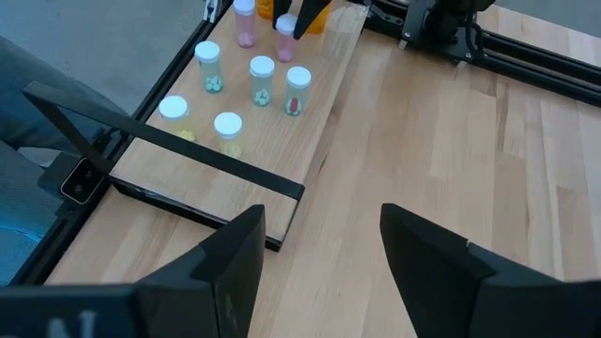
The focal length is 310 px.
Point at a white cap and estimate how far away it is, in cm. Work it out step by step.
Location: (208, 48)
Opposite edges: (194, 51), (219, 51)
Size in pixels = 219 - 194 = 25 px
True size ≈ 2.6 cm
Depth = focal length · true size / size in pixels = 310 · 2.6 / 25 = 32.2 cm
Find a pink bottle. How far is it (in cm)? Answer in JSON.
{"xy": [245, 27], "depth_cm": 39.8}
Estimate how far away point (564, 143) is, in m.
0.48
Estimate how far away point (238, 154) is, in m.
0.35
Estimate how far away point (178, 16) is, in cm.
163.6
